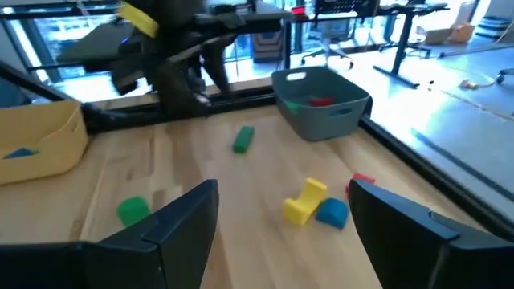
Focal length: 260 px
| planar TCP move to the small green cube @ [132, 209] | 18 centimeters left, then 14 centimeters down |
| tool tip to the yellow block @ [300, 207] | 23 centimeters |
| planar TCP move to the blue block @ [332, 209] | 8 centimeters right, then 14 centimeters down |
| fingertips to the small green cube @ [132, 209] along approach axis | 19 centimeters |
